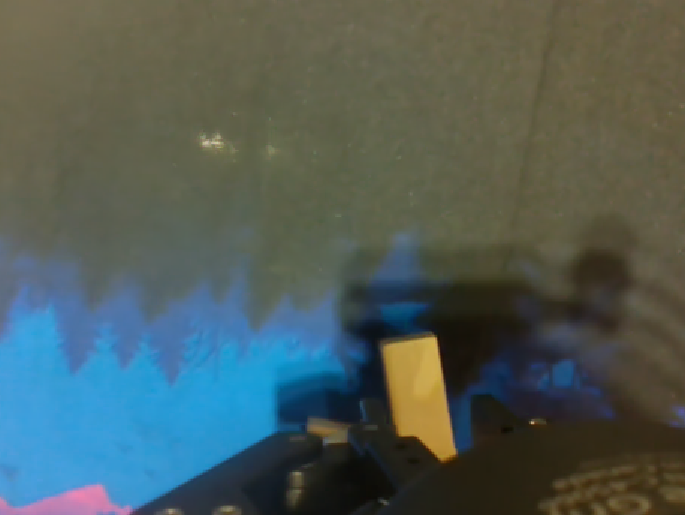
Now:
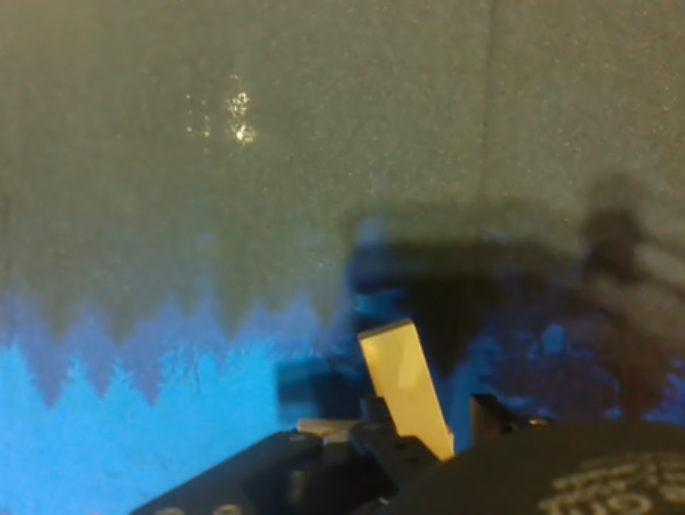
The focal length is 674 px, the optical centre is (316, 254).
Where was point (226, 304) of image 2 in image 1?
[255, 297]
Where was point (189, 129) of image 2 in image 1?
[244, 126]
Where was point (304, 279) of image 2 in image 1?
[333, 283]
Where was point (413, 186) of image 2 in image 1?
[449, 208]
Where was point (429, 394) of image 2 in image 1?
[442, 407]
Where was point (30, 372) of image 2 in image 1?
[59, 336]
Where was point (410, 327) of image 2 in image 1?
[432, 339]
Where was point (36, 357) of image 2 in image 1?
[67, 323]
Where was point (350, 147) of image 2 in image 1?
[394, 163]
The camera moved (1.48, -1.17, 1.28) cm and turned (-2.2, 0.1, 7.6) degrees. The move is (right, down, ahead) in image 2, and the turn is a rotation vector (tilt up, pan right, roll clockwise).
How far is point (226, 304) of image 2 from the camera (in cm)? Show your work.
Match in image 1: (255, 297)
Lens distortion: small
Without the rotation = (255, 297) rotated by (2.2, -0.1, -7.6) degrees = (258, 279)
Shift in x = 258 − 226 = 32 px
Pixels from centre = 258 − 316 = -58 px
Depth = (focal length × move right − pixels from centre × move ahead) ÷ shift = (674 × 1.48 − (-58) × 1.28) ÷ 32 = (997.52 − (-74.24)) ÷ 32 = 1071.76 ÷ 32 = 33.5 cm
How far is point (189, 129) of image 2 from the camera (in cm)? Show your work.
Match in image 1: (244, 126)
Lens distortion: small
Without the rotation = (244, 126) rotated by (2.2, -0.1, -7.6) degrees = (224, 110)
Shift in x = 224 − 189 = 35 px
Pixels from centre = 224 − 316 = -92 px
Depth = (focal length × move right − pixels from centre × move ahead) ÷ shift = (674 × 1.48 − (-92) × 1.28) ÷ 35 = (997.52 − (-117.76)) ÷ 35 = 1115.28 ÷ 35 = 31.9 cm
